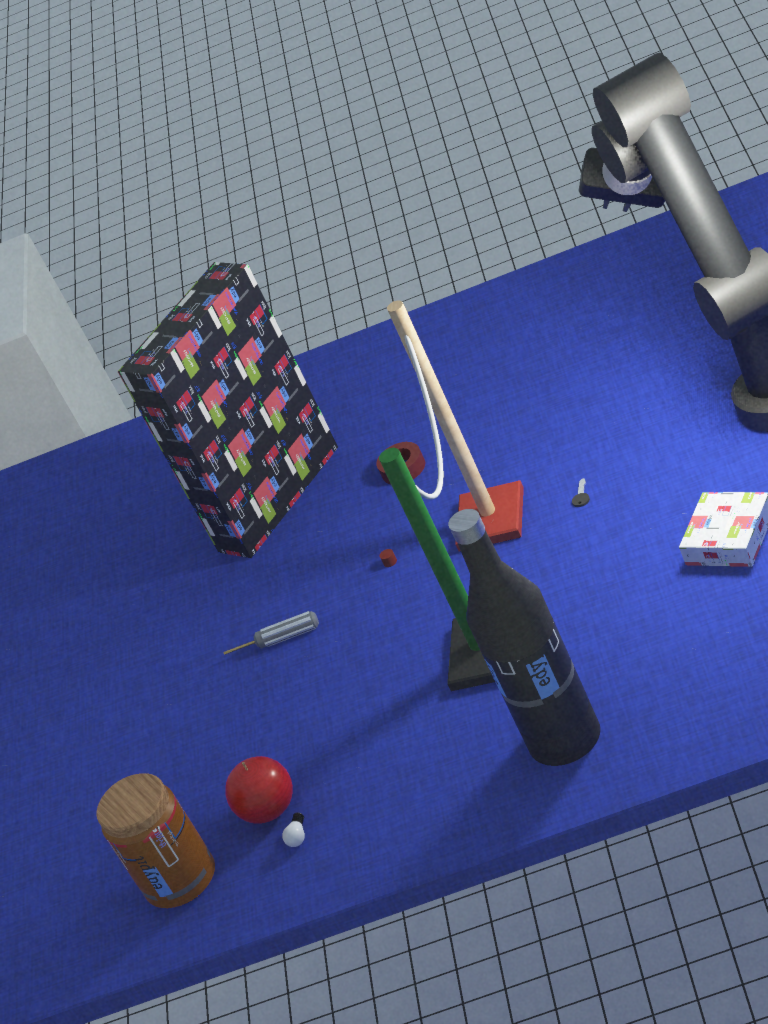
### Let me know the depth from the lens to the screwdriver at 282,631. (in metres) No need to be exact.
2.5

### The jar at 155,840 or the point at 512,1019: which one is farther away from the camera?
point at 512,1019

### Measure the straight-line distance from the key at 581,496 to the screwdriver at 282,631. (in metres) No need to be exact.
0.4

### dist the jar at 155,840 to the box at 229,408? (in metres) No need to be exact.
0.6

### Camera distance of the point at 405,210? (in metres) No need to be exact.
4.6

